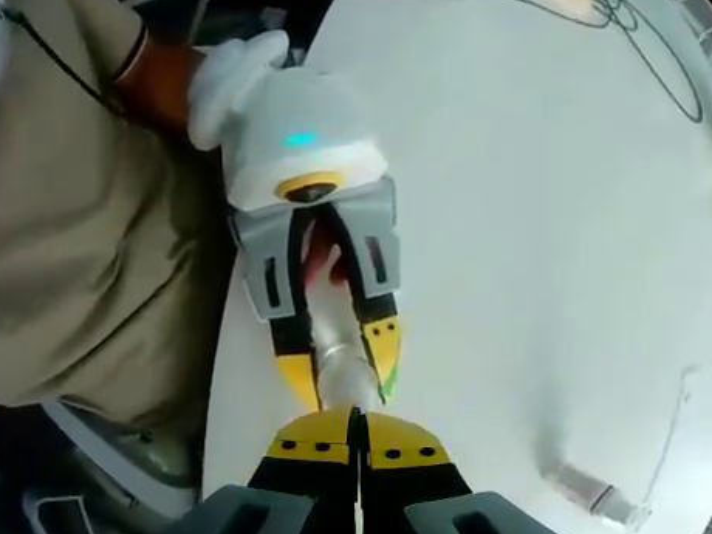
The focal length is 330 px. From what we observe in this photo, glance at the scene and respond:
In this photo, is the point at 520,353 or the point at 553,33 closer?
the point at 520,353

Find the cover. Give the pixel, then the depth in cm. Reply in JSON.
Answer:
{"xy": [584, 486], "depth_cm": 17.9}

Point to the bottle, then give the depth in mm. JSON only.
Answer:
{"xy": [342, 375], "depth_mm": 178}

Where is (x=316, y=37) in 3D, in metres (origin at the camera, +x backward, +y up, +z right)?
(-0.267, 0.226, -0.041)

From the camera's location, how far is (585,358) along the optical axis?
9.97 inches

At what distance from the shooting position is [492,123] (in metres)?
0.273

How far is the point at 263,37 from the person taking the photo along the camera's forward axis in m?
0.108

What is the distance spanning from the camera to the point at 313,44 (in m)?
0.266

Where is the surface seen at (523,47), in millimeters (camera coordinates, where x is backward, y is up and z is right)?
(-296, 267, 203)

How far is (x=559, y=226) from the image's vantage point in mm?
266

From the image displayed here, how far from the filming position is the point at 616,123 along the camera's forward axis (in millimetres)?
300

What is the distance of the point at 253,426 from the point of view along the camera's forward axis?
219 millimetres

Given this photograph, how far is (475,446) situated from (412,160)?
24.7 centimetres

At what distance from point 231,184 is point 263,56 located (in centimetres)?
5.5

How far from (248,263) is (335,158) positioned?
9.0cm

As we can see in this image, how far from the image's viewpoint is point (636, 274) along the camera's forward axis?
0.894 feet

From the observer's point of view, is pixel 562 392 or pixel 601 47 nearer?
pixel 562 392

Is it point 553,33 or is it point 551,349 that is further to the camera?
point 553,33

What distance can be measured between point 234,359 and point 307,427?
6.05 inches
